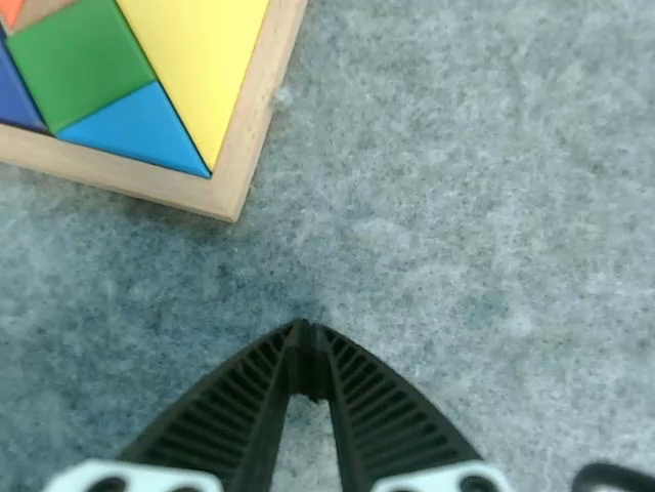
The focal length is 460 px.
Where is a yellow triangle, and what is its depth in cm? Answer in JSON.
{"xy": [197, 41], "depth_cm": 13.6}
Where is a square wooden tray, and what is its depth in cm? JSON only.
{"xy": [217, 197], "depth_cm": 13.0}
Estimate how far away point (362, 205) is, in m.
0.138
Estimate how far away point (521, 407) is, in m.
0.129
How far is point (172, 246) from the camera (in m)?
0.135
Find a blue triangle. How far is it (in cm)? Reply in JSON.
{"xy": [139, 127], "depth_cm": 13.1}
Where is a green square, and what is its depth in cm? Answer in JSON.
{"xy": [80, 60], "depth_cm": 13.4}
